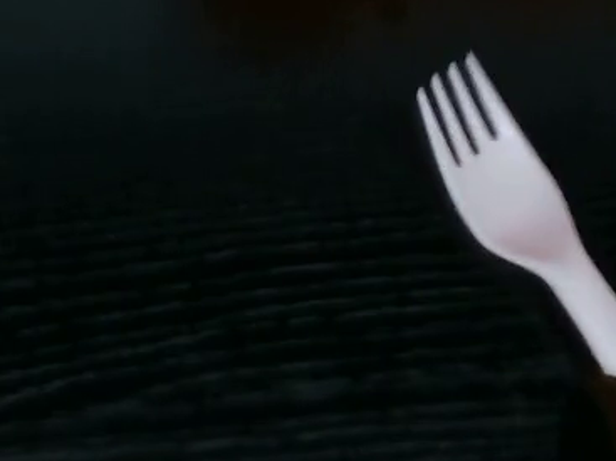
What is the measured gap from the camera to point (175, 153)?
0.25m

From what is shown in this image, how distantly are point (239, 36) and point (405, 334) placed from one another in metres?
0.09

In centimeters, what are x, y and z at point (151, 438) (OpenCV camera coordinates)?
(-3.7, 5.0, 24.3)

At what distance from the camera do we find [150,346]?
246 millimetres

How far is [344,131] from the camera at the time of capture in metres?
0.27

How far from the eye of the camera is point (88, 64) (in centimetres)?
25.0

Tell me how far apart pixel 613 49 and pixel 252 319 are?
134 millimetres

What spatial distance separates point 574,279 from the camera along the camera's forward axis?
0.28 metres

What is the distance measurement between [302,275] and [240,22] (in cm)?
6.8

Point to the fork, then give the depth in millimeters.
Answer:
[507,200], 280 millimeters

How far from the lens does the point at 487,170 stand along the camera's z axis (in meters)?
0.28

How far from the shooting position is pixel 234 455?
0.25m

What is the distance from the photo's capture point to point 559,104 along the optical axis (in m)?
0.29

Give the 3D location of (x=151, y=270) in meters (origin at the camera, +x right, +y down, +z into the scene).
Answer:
(-0.038, 0.010, 0.248)
